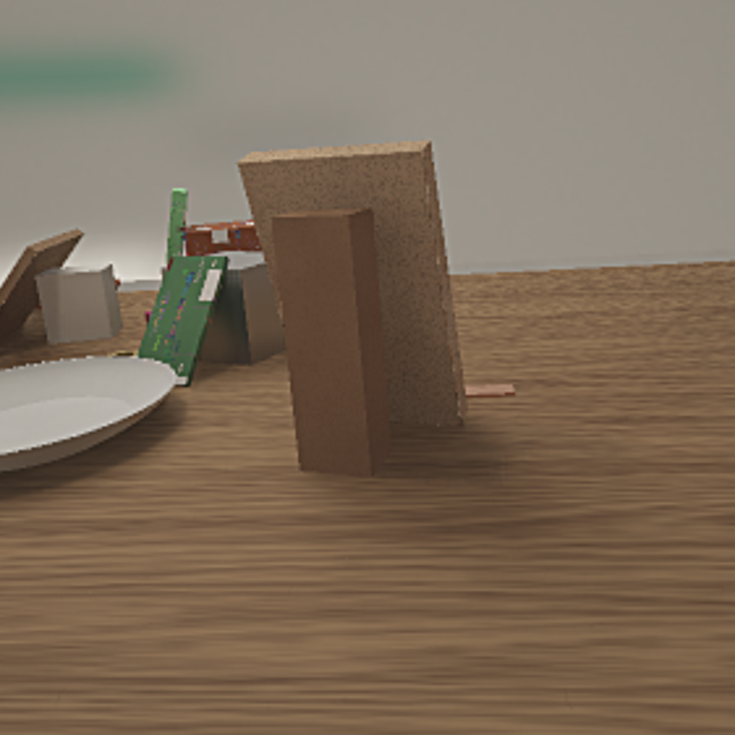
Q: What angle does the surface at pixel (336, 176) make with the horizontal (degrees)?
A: Around 74°.
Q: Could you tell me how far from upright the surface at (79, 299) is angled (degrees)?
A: Around 0°.
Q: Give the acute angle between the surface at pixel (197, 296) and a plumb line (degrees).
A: Around 35°.
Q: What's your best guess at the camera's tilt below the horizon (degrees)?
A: Around 18°.
